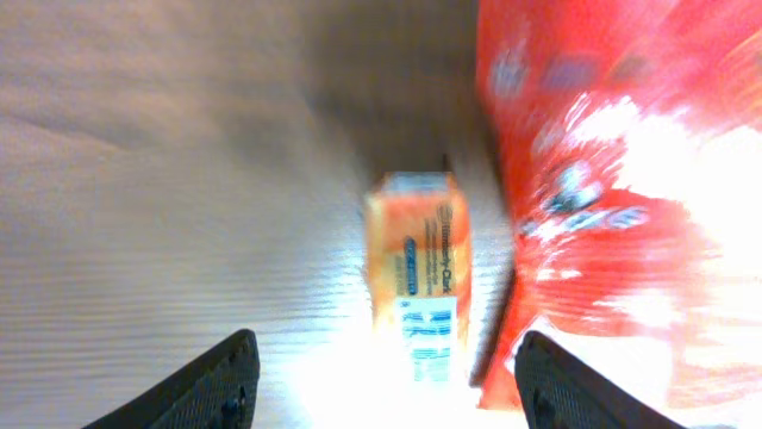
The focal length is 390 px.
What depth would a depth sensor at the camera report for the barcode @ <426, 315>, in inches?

About 3.8 inches

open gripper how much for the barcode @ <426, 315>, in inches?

About 0.5 inches

